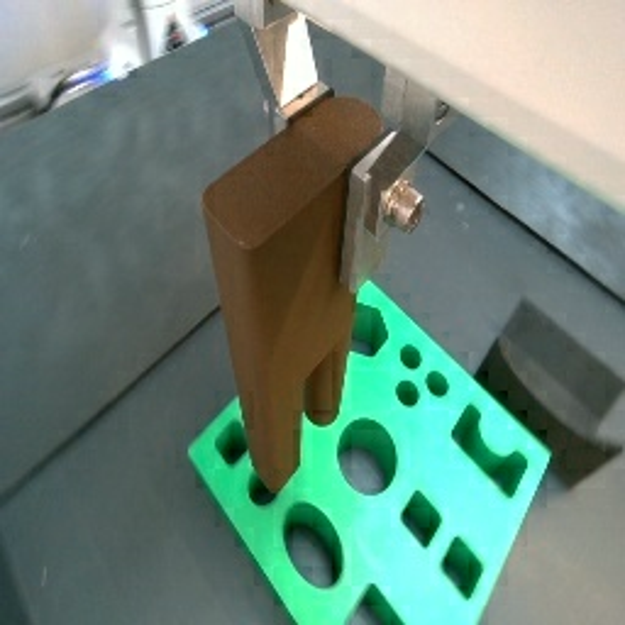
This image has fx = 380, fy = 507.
Measured from the camera, the closer of point (509, 284) and point (220, 267) is point (220, 267).
In this image, the depth of the green block seen at (421, 460) is roughly 0.336 metres.
Point (521, 301) sits 0.443 metres from the camera.
From the lens, point (421, 225) is about 0.542 metres away.
Straight-line distance, point (516, 230) to point (177, 164): 0.464 metres.
